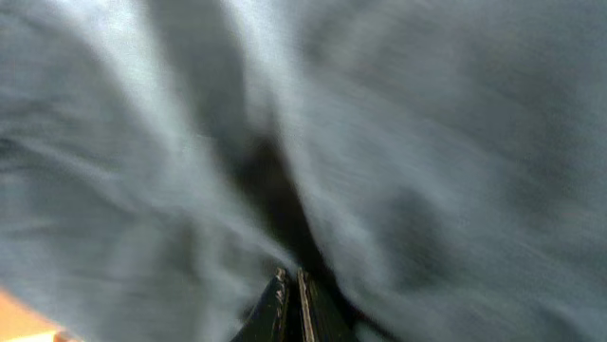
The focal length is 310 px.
Estimate the real-world distance between the surface at 312,79 and the surface at 48,228.
12.9 cm.
So is the surface at 576,211 further from the camera than 3.4 cm, would you say? (yes/no)
Yes.
What is the true 3D distance from the surface at 286,149 to the surface at 576,211?
6.9 cm.
Give me the depth of the surface at 410,201.
8.0 cm.
Okay, the surface at 228,17 versus the surface at 48,228: which one's closer to the camera?
The surface at 228,17.
Estimate the real-world distance between the surface at 228,17 and the surface at 193,113.
3.4 cm.
Find the distance between the surface at 312,79 and the camera.
8.7 cm.
depth of the surface at 193,113
10.9 cm.
